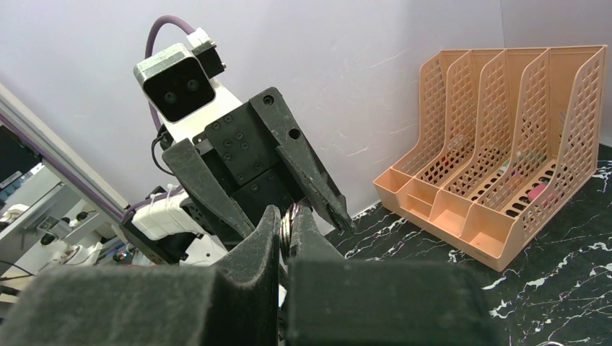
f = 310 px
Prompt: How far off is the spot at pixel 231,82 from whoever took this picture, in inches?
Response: Roughly 26.3 inches

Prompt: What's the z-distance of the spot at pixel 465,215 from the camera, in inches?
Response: Roughly 26.2 inches

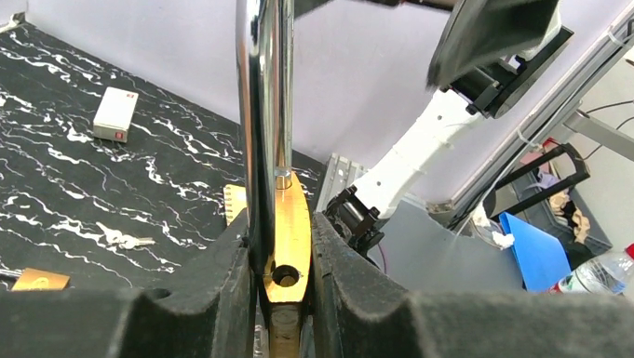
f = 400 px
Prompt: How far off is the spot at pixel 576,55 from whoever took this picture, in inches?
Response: Roughly 27.8 inches

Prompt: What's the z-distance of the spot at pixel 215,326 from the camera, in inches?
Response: Roughly 2.5 inches

